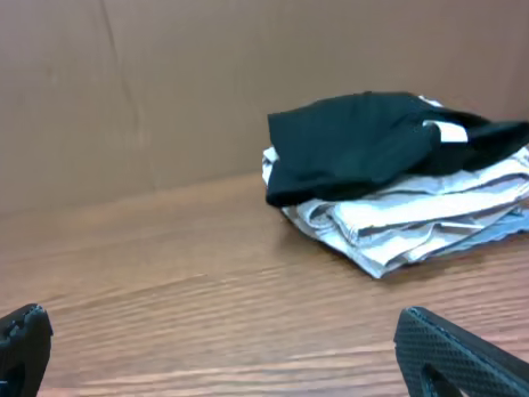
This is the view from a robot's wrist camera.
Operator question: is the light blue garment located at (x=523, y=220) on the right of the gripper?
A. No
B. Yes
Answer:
B
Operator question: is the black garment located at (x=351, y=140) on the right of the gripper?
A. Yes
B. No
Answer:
A
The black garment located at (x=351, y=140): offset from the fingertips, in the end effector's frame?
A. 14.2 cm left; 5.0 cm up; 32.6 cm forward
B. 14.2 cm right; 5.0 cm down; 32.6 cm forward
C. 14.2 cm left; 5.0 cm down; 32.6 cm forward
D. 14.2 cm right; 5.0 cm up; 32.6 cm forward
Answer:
B
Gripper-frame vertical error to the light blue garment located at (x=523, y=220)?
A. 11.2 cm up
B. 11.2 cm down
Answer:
B
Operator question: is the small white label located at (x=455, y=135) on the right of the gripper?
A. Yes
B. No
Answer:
A
